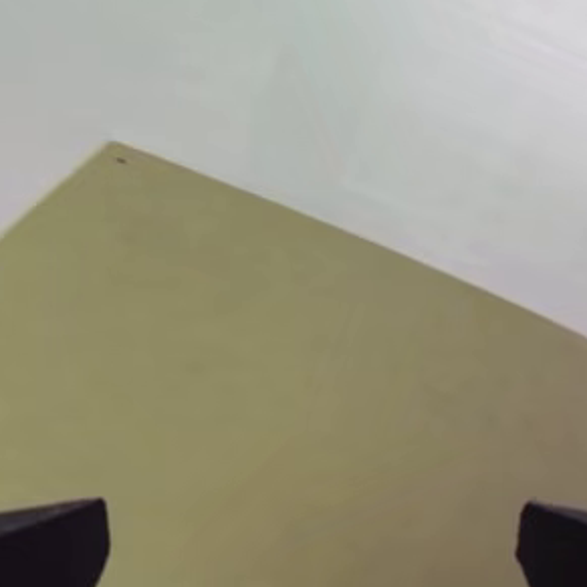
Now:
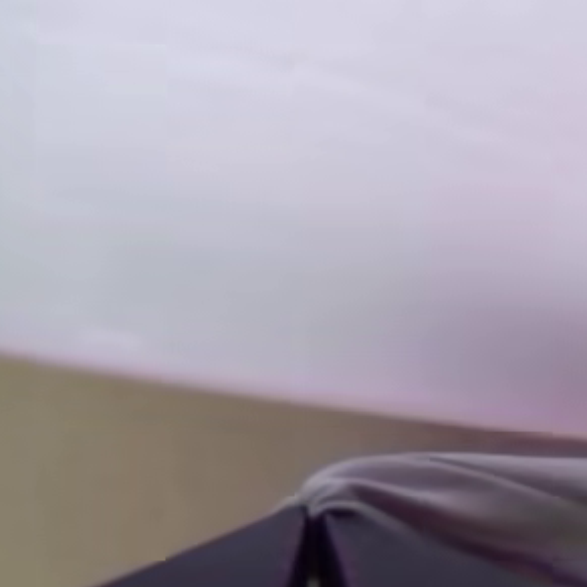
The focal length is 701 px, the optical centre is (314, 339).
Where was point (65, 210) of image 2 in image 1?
[475, 122]
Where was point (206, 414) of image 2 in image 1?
[538, 331]
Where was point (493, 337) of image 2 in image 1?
out of view
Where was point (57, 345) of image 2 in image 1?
[421, 249]
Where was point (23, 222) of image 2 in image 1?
[437, 124]
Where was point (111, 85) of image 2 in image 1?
[541, 28]
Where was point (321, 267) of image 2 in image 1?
out of view
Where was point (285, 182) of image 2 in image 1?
out of view
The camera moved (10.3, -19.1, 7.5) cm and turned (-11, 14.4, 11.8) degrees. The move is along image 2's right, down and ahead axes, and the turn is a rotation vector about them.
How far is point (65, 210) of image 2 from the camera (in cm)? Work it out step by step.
Match in image 1: (475, 122)
Lens distortion: too large to triangulate
Depth ~ 39.7 cm
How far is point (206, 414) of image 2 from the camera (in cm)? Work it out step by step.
Match in image 1: (538, 331)
Lens distortion: too large to triangulate
Depth ~ 49.2 cm
